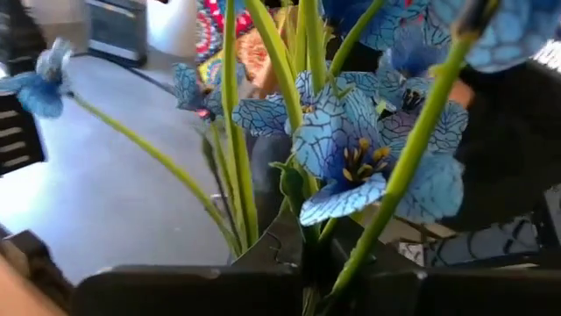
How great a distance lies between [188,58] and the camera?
323.6cm

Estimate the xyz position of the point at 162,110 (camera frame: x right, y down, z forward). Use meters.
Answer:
(-1.014, -0.428, 2.378)

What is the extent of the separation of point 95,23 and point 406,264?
3.397 meters

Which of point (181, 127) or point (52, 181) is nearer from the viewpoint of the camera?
point (52, 181)

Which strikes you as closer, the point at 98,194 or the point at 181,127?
the point at 98,194

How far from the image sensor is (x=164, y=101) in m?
2.481

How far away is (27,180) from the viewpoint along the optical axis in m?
1.492

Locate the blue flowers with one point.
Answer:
(351, 158)

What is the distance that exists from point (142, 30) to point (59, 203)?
2019mm

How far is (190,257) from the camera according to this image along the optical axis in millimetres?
1405

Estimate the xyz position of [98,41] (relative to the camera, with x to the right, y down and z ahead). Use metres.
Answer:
(-1.797, -1.161, 2.731)

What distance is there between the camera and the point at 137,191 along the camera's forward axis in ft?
5.360

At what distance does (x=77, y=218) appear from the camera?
1.403 metres

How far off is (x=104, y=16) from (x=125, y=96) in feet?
2.896

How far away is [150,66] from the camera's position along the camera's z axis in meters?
2.941

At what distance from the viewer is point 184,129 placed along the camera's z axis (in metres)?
2.245

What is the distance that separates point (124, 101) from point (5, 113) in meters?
1.855

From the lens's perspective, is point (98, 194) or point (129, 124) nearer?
point (98, 194)
